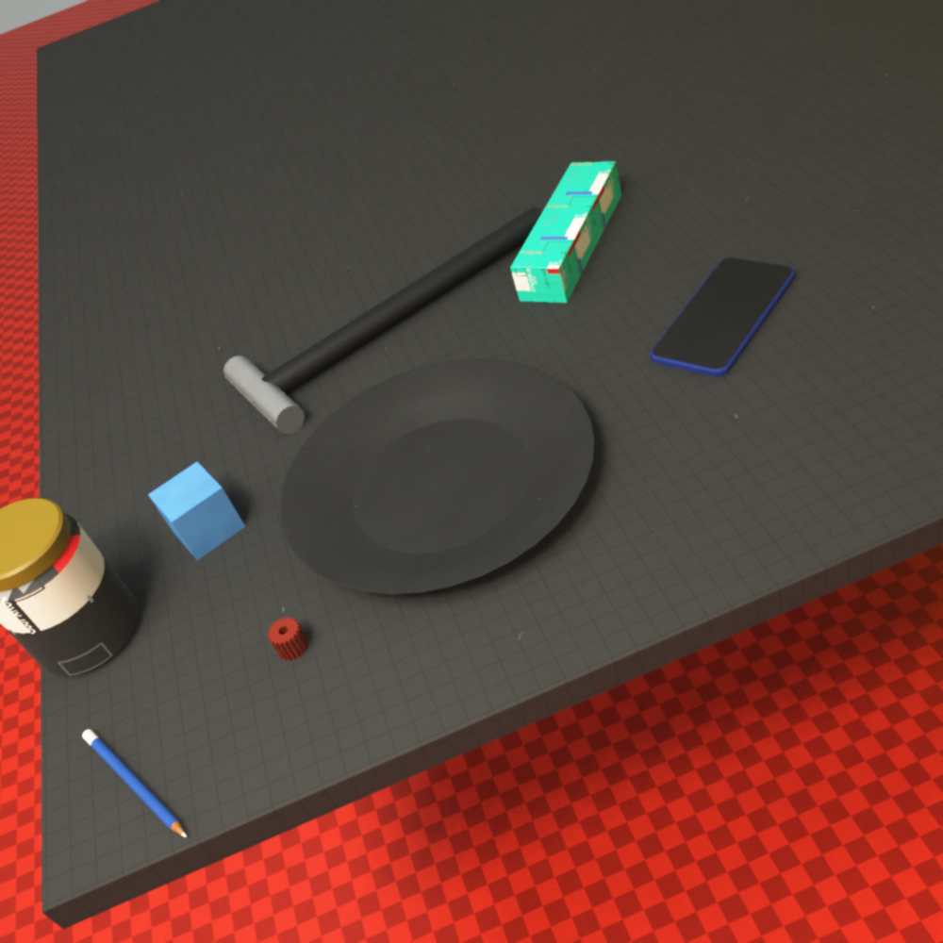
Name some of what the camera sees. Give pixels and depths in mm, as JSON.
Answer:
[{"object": "block", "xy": [197, 510], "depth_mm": 815}, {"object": "phone", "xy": [722, 316], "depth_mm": 869}]

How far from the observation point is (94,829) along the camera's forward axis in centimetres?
68.2

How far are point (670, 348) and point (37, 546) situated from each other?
19.60 inches

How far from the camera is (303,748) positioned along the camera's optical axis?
685mm

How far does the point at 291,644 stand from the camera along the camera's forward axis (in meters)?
0.73

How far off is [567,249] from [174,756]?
532 mm

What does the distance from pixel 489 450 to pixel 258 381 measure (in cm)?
23.8

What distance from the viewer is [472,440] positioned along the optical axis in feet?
2.78

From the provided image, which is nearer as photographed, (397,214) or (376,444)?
(376,444)

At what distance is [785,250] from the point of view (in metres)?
0.92

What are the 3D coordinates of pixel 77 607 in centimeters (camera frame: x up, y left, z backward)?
(-9.5, 27.5, -74.2)

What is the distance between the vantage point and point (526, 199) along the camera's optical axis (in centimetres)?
109.3

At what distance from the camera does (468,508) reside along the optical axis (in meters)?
0.79

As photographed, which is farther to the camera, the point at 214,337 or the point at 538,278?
the point at 214,337

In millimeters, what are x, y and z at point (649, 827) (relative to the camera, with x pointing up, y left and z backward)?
(-445, -222, -1328)

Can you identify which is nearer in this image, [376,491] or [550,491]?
[550,491]

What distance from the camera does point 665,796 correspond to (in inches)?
53.21

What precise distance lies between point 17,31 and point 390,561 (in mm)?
4565
